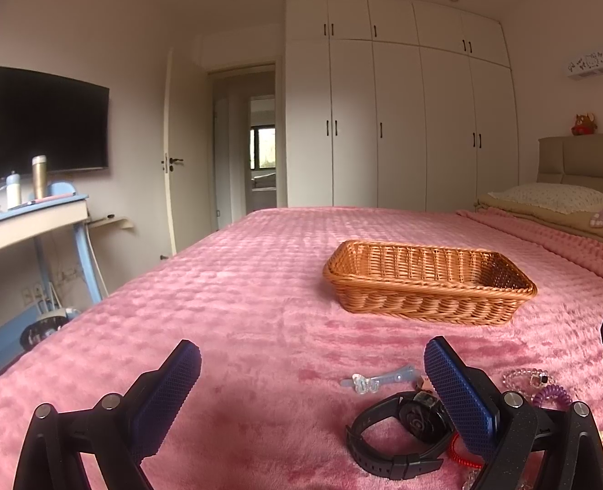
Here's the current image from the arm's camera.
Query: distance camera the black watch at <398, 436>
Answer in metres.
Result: It's roughly 0.16 m from the lens.
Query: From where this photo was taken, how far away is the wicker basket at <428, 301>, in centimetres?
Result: About 31 cm.
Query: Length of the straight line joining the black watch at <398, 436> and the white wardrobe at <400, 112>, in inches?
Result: Close to 91 in.
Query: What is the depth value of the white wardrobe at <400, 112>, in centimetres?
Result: It's about 199 cm away.
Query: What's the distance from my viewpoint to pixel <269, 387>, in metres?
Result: 0.23 m or so.
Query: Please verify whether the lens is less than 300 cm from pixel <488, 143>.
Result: Yes
